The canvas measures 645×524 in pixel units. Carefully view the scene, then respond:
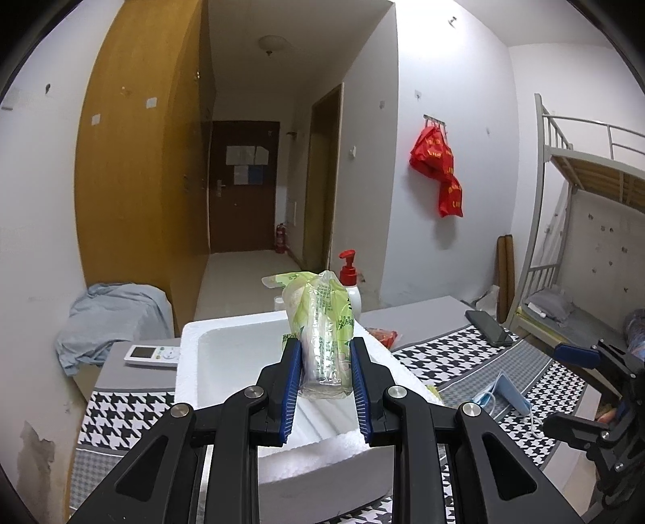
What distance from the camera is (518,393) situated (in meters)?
0.280

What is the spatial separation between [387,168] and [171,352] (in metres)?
1.441

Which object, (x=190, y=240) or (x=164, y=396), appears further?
(x=190, y=240)

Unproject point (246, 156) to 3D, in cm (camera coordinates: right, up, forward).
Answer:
(-115.7, 183.7, 323.9)

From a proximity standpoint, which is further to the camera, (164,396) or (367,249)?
(367,249)

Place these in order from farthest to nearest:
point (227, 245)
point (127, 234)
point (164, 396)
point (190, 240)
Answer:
point (227, 245), point (190, 240), point (127, 234), point (164, 396)

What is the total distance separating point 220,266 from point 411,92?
9.502 feet

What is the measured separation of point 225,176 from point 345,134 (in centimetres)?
220.9

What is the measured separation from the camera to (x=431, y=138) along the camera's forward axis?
122.4 centimetres

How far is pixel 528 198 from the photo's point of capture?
1.710m

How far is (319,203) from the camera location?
2.742m

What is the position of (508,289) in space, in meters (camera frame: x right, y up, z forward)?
(1.817, -0.086, 1.959)

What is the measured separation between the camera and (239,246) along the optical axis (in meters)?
3.706

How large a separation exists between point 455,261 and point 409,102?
1219 mm

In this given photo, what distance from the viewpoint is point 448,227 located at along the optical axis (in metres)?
1.596

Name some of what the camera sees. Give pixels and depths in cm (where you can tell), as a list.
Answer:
- blue face mask (508, 396): 30.2 cm
- open white foam box (230, 334): 22.7 cm
- white remote (151, 354): 35.8 cm
- bunk bed (566, 228)

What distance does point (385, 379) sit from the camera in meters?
0.088

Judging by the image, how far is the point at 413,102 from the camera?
116.7 centimetres
